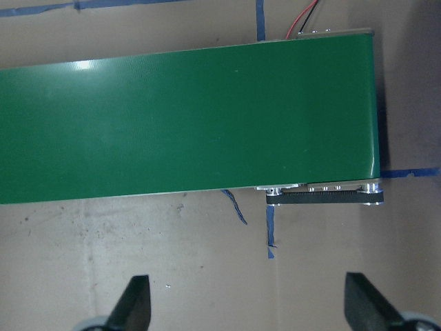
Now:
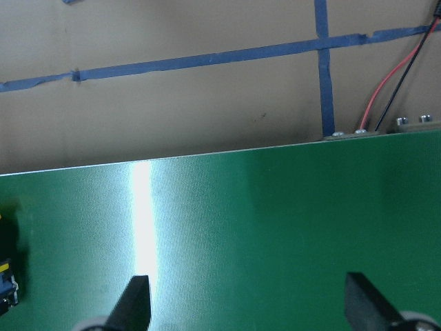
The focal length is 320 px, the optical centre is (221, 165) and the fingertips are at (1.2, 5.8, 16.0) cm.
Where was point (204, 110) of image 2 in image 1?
[176, 34]
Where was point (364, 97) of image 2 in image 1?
[285, 27]
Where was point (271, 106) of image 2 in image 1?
[222, 33]
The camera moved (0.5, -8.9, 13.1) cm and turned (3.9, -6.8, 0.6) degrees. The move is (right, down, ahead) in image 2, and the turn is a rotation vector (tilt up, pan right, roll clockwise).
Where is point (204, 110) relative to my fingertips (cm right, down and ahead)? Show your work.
Match in image 1: (176, 34)
Lens distortion: small
With the camera's turn undone = (176, 34) rotated by (-3.9, 6.8, -0.6) degrees = (214, 60)
Parallax in y = 60 − 110 = -50 px
Pixels from centre = 60 − 165 = -105 px
Depth = (focal length × move down − pixels from centre × move ahead) ÷ parallax = (320 × (-8.9) − (-105) × 13.1) ÷ (-50) = (-2848 − (-1375.5)) ÷ (-50) = -1472.5 ÷ (-50) = 29.4 cm
Right of the camera = (x − centre x) × depth ÷ focal length = (204 − 221) × 29.4 ÷ 320 = -1.6 cm
Down from the camera = (y − centre y) × depth ÷ focal length = (110 − 165) × 29.4 ÷ 320 = -5.1 cm
Offset = (right, down, depth) − fingertips = (-1.6, -5.1, 29.4) − (1.2, 5.8, 16.0) = (-2.8, -10.9, 13.4) cm
Between the fingers? no
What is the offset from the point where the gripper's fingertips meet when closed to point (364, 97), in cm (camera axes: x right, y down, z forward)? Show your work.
Match in image 1: (285, 27)
Lens distortion: small
With the camera's turn undone = (285, 27) rotated by (-3.9, 6.8, -0.6) degrees = (322, 48)
Parallax in y = 48 − 97 = -49 px
Pixels from centre = 48 − 165 = -117 px
Depth = (focal length × move down − pixels from centre × move ahead) ÷ parallax = (320 × (-8.9) − (-117) × 13.1) ÷ (-49) = (-2848 − (-1532.7)) ÷ (-49) = -1315.3 ÷ (-49) = 26.8 cm
Right of the camera = (x − centre x) × depth ÷ focal length = (364 − 221) × 26.8 ÷ 320 = 12.0 cm
Down from the camera = (y − centre y) × depth ÷ focal length = (97 − 165) × 26.8 ÷ 320 = -5.7 cm
Offset = (right, down, depth) − fingertips = (12.0, -5.7, 26.8) − (1.2, 5.8, 16.0) = (10.8, -11.5, 10.8) cm
Between the fingers? no
